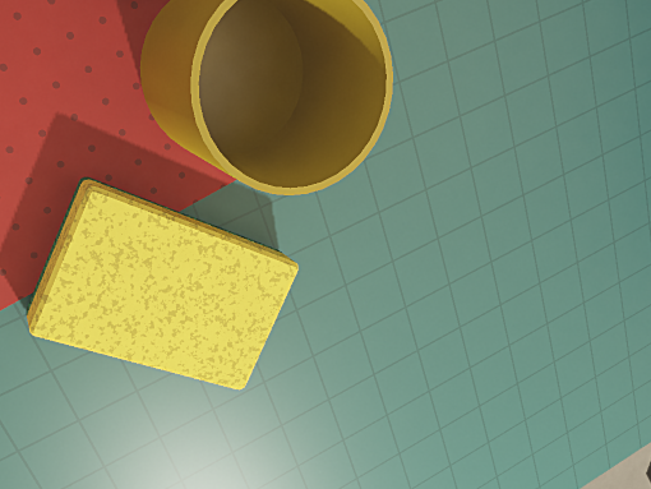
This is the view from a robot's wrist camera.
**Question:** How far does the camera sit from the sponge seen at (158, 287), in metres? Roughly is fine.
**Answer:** 0.34 m

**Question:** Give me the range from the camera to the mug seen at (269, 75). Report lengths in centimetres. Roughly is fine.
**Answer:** 36 cm

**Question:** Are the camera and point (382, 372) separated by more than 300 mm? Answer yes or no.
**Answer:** yes

